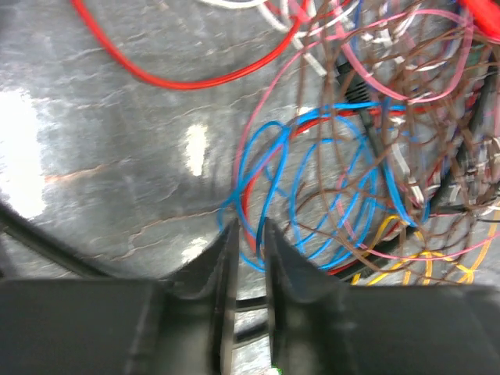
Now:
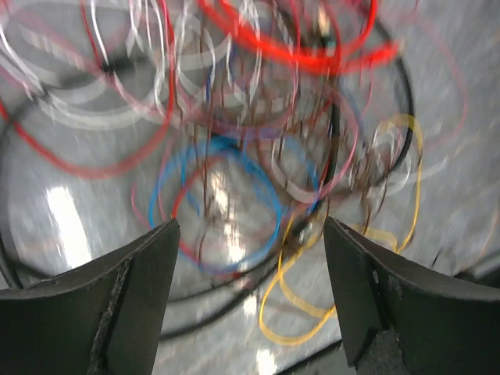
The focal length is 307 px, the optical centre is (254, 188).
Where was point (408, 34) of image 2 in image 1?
out of view
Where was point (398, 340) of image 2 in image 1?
on the gripper
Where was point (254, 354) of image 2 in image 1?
out of view
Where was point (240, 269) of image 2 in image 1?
hidden
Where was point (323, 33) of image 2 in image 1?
out of view
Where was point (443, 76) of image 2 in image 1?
out of view
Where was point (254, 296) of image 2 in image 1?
hidden
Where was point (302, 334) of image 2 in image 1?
hidden
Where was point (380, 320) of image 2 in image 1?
on the gripper
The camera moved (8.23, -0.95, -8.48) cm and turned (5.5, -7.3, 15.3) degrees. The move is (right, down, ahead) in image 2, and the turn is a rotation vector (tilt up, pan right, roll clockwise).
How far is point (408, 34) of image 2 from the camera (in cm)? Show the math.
In image 1: out of view, so can't triangulate
Estimated depth ≈ 32.9 cm
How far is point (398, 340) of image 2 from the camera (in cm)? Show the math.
In image 1: it moves with the camera, so can't triangulate
Estimated depth ≈ 7.3 cm
